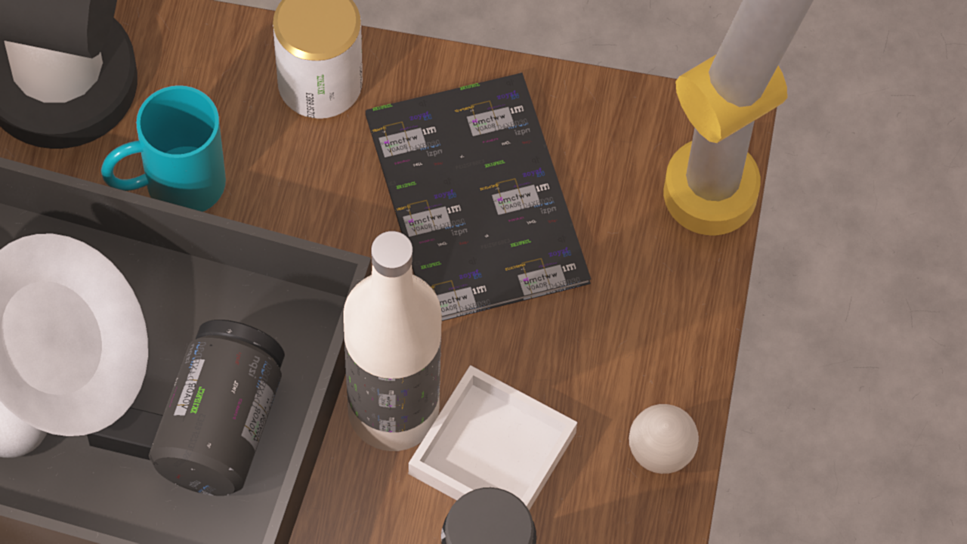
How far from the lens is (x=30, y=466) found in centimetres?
241.2

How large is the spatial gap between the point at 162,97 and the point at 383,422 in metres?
0.337

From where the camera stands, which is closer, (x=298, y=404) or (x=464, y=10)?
(x=298, y=404)

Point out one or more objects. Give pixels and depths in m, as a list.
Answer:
- can (318, 55): 2.465 m
- ball (663, 438): 2.380 m

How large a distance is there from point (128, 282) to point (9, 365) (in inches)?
7.15

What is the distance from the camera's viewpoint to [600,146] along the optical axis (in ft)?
8.390

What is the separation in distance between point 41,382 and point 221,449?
0.155 metres

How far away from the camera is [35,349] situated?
2.355 meters

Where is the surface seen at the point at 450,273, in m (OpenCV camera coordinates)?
(-0.028, 0.001, 2.490)

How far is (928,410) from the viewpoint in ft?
10.552

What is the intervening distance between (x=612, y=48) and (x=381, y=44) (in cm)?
84.5

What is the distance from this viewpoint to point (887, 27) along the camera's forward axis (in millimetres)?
3426

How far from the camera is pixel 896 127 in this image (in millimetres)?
3368

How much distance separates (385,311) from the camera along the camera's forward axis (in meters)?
2.229

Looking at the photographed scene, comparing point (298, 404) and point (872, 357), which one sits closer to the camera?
point (298, 404)

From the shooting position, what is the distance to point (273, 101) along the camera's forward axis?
2.569 metres

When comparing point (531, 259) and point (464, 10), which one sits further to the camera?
point (464, 10)

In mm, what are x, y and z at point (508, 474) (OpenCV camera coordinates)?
(20, 166, 2419)
